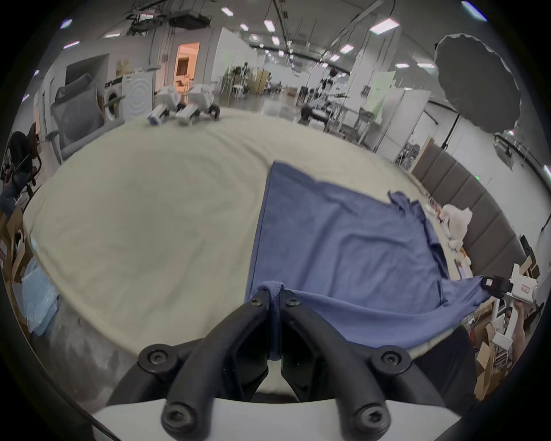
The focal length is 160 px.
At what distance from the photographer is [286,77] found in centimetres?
470.0

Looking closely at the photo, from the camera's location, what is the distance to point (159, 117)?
0.53 metres

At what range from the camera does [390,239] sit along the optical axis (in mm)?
346

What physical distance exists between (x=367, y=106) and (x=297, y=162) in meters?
4.24

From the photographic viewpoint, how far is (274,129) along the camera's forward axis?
0.71 m

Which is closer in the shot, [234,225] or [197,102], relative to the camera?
[234,225]

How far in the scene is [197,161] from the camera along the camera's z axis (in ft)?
1.25

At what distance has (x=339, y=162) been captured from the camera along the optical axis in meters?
0.61

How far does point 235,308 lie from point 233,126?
2.336ft

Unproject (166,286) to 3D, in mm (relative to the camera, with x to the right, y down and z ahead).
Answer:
(-145, 87, 174)

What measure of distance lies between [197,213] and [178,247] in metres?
0.07

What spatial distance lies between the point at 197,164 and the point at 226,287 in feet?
1.03

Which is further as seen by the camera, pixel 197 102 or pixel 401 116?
pixel 401 116

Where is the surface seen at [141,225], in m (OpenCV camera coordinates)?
(-0.234, 0.008, 0.219)

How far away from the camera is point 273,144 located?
560 millimetres

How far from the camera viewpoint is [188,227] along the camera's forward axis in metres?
0.24

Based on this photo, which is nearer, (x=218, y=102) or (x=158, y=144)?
(x=158, y=144)

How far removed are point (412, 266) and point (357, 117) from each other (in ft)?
16.30

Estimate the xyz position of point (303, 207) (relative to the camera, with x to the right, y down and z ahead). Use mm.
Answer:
(57, -28, 338)

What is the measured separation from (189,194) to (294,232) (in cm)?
21.6

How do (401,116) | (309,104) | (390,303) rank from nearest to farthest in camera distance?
(390,303) < (401,116) < (309,104)

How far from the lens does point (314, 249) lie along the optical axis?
268mm

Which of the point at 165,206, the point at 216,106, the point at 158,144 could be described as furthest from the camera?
the point at 216,106
